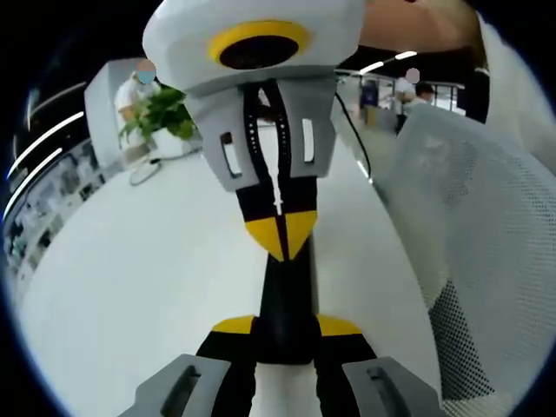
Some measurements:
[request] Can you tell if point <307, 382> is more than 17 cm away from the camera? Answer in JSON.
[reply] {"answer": false}
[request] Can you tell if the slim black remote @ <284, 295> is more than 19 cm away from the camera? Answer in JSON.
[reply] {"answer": false}
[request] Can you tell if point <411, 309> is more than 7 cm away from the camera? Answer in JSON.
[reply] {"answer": true}
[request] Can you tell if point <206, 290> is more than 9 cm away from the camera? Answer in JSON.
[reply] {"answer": true}
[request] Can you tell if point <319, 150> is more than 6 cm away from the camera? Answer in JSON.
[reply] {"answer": true}
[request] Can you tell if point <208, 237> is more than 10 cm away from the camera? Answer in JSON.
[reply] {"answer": true}
